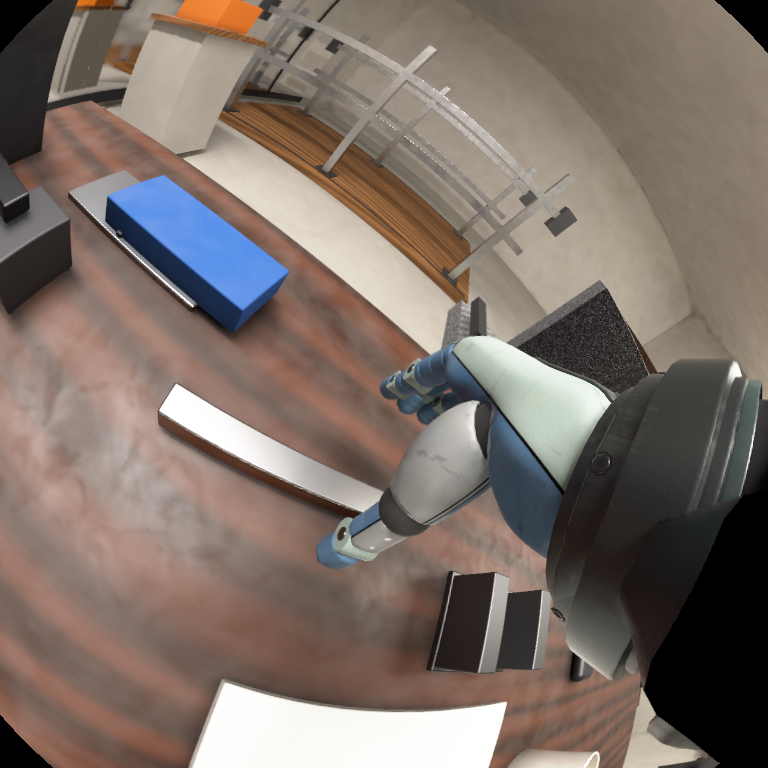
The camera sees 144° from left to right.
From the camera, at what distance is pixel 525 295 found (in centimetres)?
517.9

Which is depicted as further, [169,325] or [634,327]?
[634,327]

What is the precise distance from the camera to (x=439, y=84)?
344.4 cm

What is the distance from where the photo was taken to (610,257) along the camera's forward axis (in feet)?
15.208

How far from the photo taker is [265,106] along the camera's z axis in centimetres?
229.2

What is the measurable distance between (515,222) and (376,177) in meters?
1.749

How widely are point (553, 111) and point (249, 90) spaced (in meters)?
4.826

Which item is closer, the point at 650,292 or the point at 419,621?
the point at 419,621

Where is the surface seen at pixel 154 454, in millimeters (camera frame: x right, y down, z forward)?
(-142, 44, 148)

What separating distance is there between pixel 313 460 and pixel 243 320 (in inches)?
4.76

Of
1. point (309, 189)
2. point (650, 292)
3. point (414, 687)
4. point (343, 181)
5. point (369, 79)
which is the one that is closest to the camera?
point (414, 687)

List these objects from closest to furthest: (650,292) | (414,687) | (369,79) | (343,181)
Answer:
1. (414,687)
2. (343,181)
3. (369,79)
4. (650,292)

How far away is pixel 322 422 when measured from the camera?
0.800 ft

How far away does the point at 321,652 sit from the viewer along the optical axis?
14.7cm

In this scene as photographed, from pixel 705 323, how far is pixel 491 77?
263.87 inches

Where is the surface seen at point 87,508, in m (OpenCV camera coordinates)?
(-0.168, 0.071, 0.104)

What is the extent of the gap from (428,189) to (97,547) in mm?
5906

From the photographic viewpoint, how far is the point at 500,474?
6.3 centimetres

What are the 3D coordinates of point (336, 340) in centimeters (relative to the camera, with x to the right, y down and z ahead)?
(-4.7, -4.3, 29.9)

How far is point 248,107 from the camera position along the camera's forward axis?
79.88 inches

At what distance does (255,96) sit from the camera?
7.727ft

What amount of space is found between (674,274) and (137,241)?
314.41 inches

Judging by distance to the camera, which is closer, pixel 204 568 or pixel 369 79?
pixel 204 568
